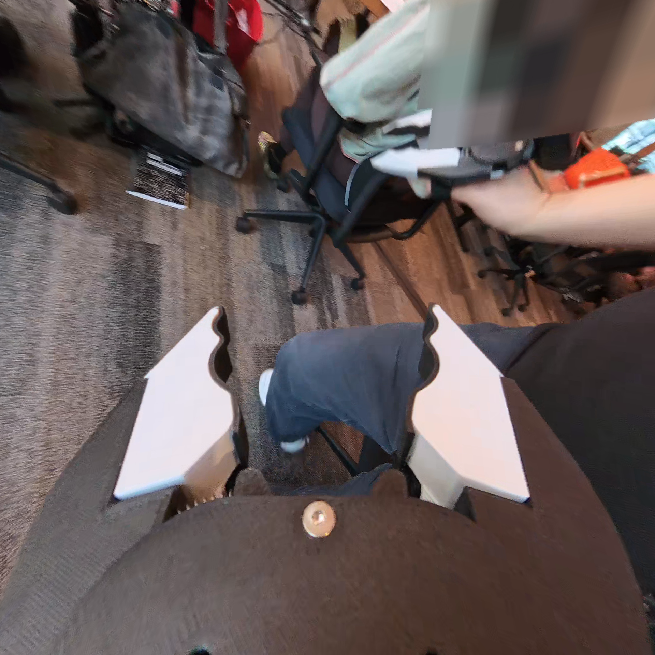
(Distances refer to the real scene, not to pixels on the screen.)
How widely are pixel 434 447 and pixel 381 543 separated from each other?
26 mm

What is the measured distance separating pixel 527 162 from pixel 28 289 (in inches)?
44.88

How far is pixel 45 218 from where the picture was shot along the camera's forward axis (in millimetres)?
837

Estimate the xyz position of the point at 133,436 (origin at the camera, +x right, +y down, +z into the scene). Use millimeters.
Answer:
(-49, 27, 69)

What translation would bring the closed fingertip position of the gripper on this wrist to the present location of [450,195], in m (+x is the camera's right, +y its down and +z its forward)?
(0.146, -0.141, 0.171)

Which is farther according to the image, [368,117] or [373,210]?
[373,210]

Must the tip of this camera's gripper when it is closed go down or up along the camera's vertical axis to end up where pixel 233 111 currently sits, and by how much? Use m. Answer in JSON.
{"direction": "up", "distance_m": 0.669}

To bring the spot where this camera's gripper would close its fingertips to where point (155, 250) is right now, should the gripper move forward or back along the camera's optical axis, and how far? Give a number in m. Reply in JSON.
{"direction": "forward", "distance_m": 0.831}

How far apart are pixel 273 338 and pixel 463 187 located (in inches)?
36.15

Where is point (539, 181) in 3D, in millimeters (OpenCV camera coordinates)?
(1048, -721, 1358)

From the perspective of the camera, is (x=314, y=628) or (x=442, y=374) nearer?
(x=314, y=628)

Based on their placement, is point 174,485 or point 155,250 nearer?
point 174,485

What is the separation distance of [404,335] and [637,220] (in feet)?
0.833

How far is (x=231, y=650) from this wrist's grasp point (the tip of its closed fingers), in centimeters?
13.0

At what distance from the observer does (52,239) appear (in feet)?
2.723

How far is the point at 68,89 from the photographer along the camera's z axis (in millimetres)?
1004

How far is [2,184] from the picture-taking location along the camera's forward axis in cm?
80.7

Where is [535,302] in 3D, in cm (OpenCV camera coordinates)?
(221.2, -26.4, 292.8)

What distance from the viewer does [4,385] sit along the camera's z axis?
679 millimetres

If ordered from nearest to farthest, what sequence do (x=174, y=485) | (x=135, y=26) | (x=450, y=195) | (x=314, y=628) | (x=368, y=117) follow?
(x=314, y=628) → (x=174, y=485) → (x=450, y=195) → (x=368, y=117) → (x=135, y=26)

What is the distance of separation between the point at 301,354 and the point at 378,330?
0.498 ft

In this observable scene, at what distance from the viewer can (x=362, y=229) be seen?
1.047 meters

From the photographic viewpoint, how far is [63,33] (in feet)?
3.496

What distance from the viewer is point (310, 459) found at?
1.037 metres

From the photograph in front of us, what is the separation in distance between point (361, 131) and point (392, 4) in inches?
17.17

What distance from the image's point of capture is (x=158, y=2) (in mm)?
711

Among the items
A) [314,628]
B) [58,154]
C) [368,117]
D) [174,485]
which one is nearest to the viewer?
[314,628]
